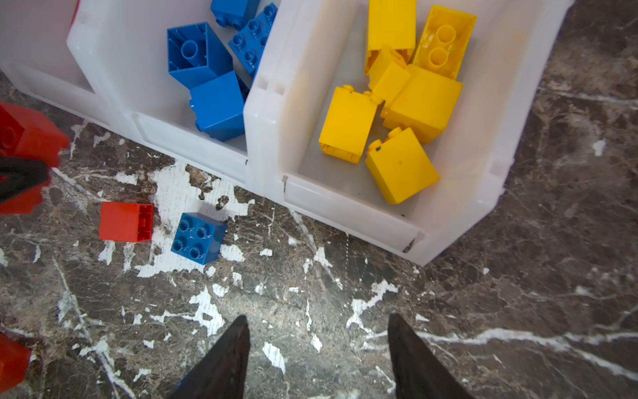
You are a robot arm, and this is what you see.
Query: After a horizontal mirror of the image, is the yellow brick at (397, 162) found to the right or left of the small blue square brick at (200, 234)?
Result: left
Query: After mirroring the image top-to-bottom, which would appear higher, the small blue square brick at (200, 234) or the yellow brick at (397, 162)?
Result: the small blue square brick
Query: On a slide of this picture viewed from its printed side, which way from the yellow brick at (397, 162) is the small blue square brick at (200, 234), right or left?
Result: left
Query: If you swept your eyes down from the top edge of the picture, which of the yellow brick at (397, 162) or the small blue square brick at (200, 234) would you come to first?
Result: the yellow brick
